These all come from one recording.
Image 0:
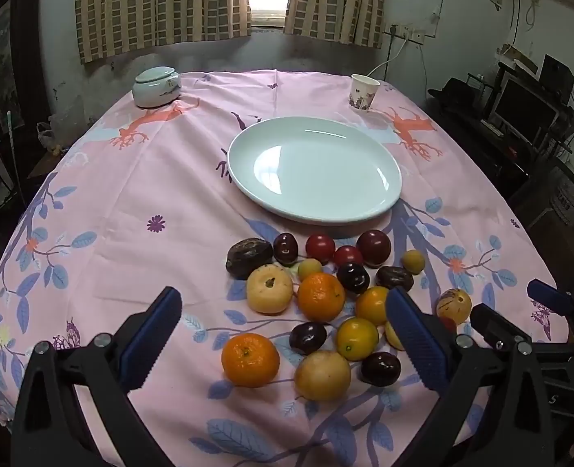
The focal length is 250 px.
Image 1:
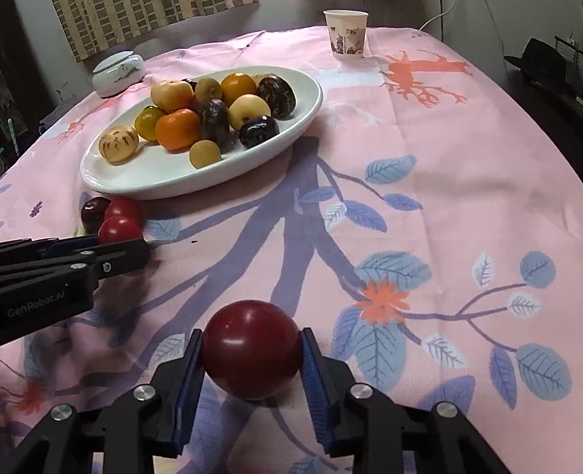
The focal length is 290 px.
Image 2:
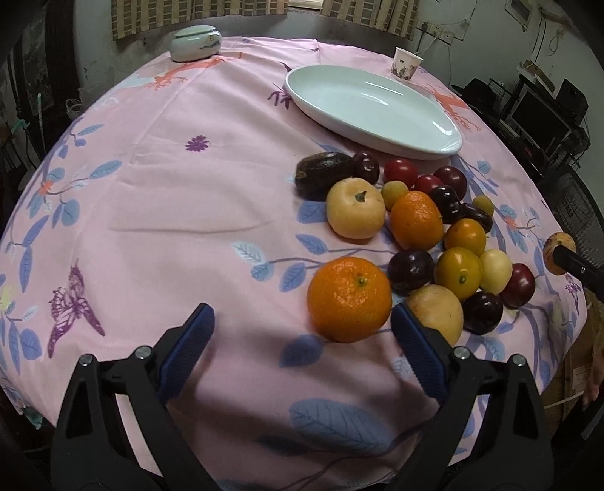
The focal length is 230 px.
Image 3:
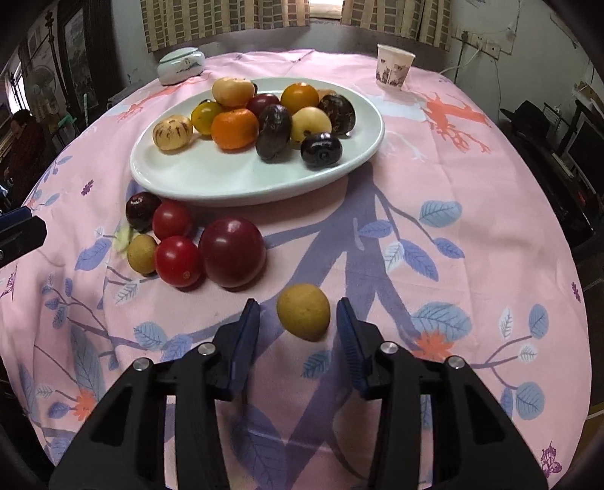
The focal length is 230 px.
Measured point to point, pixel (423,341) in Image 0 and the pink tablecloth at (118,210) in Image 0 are 14.2 in apart.
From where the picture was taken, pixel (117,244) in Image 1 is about 5.6 in away.
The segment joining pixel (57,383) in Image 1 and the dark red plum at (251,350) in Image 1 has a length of 5.5 in.
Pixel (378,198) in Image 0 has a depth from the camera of 13.0 in.
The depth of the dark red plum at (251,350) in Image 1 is 3.9 in.
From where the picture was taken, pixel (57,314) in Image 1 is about 3.2 in away.
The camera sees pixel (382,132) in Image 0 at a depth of 18.5 in.
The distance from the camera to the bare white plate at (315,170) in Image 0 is 14.4 in.
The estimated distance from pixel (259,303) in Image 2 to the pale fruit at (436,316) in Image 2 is 4.0 in.
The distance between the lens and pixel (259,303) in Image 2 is 5.1 in.
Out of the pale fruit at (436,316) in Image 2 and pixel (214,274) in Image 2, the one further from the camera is pixel (214,274) in Image 2.
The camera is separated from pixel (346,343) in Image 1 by 5.2 in.
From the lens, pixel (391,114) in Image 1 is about 10.4 in away.
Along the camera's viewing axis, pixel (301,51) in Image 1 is 18.3 in out.
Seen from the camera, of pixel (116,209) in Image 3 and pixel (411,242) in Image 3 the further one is pixel (116,209) in Image 3.
